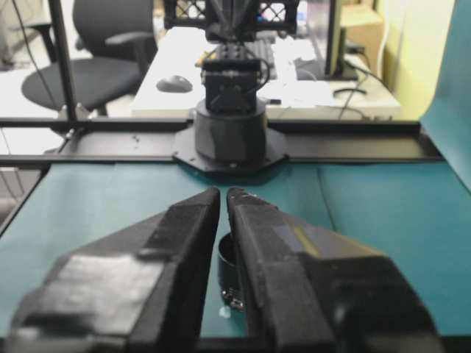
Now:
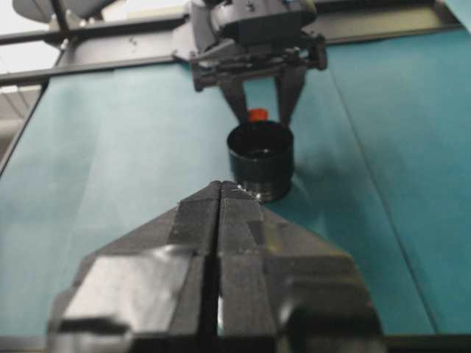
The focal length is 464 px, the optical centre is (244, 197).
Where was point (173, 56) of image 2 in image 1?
[173, 157]
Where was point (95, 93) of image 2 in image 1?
[93, 184]
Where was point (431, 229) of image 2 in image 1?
out of view
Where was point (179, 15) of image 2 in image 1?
[183, 119]
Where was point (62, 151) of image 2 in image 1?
[54, 238]
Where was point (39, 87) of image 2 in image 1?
[39, 171]
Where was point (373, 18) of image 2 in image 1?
[363, 143]
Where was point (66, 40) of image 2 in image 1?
[72, 129]
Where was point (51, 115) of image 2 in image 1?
[47, 201]
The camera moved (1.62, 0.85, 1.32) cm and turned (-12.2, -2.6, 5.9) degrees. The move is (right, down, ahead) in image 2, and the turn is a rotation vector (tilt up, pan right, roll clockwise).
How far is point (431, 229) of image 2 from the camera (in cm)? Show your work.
Same point in image 1: out of view, so can't triangulate
Estimated depth: about 46.1 cm
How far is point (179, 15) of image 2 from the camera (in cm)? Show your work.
Same point in image 1: (183, 119)
Lens distortion: small
Without the rotation = (183, 119) rotated by (12.2, 2.6, -5.9) degrees = (188, 19)
Shift in x = 188 - 179 = 9 px, too small to triangulate
Estimated depth: about 92.2 cm
